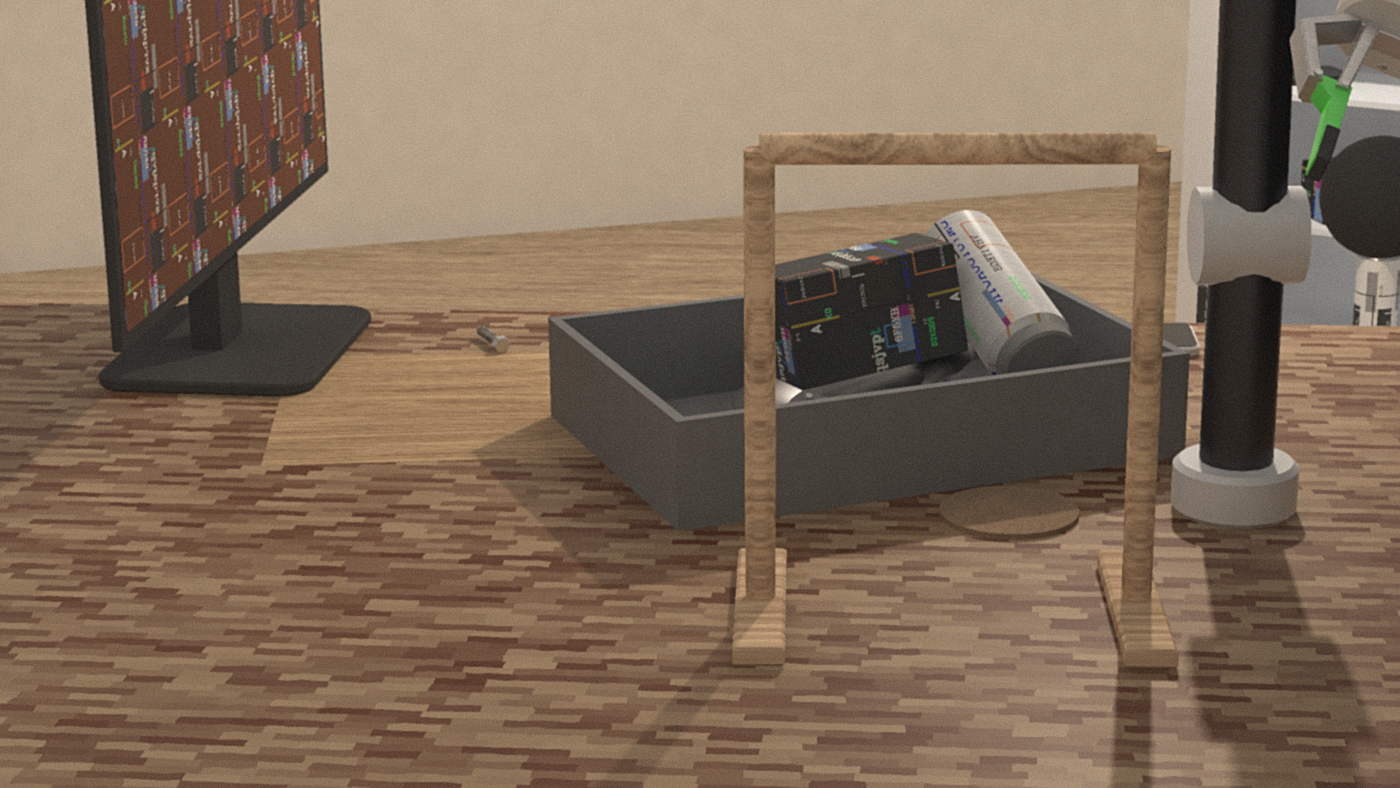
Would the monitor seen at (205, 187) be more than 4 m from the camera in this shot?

No

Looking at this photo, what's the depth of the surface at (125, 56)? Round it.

The camera is 1.9 m from the surface at (125, 56).

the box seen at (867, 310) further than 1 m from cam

Yes

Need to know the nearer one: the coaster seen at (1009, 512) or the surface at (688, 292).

Pretty sure it's the coaster seen at (1009, 512).

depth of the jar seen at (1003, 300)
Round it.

Close to 1.9 m.

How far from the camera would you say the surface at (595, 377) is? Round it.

1.9 m from the camera.

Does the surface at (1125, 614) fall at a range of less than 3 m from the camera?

Yes

